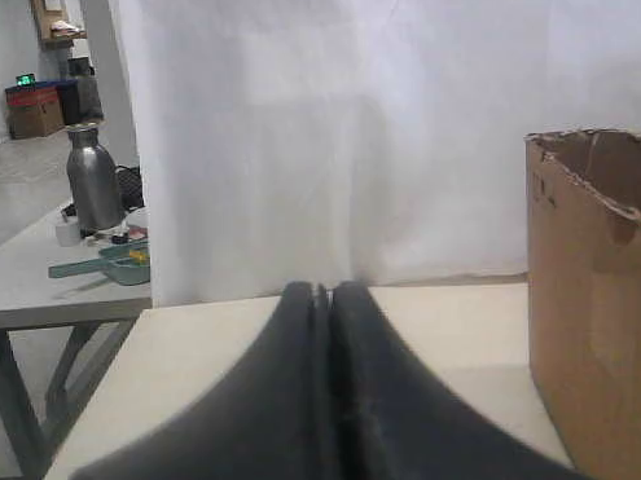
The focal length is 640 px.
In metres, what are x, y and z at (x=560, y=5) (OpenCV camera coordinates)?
(0.232, -0.227, 0.601)

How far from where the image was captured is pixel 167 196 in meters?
0.65

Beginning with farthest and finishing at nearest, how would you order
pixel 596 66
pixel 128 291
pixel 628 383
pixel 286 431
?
1. pixel 128 291
2. pixel 596 66
3. pixel 628 383
4. pixel 286 431

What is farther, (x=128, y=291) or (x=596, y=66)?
(x=128, y=291)

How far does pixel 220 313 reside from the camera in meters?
0.69

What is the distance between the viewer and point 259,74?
610 millimetres

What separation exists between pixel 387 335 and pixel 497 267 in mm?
630

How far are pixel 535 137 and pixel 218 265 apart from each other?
37.4cm

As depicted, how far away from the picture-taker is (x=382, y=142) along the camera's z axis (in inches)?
25.37

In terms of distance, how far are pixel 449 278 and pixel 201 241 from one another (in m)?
0.27

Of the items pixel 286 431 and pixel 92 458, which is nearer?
pixel 286 431

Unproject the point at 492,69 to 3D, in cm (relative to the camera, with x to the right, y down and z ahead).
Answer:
(17.2, -17.1, 62.4)

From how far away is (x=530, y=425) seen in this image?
1.562ft

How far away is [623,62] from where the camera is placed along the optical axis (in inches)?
24.47

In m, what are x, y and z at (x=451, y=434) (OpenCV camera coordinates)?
(0.014, 0.021, 0.071)

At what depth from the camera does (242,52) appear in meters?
0.60

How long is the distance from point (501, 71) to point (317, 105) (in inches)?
7.39

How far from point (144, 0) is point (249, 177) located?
0.20m

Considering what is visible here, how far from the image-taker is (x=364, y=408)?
7.7cm

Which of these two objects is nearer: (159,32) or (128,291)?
(159,32)

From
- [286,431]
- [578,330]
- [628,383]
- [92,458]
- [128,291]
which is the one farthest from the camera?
[128,291]

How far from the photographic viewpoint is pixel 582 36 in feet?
2.01

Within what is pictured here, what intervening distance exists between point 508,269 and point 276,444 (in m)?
0.67
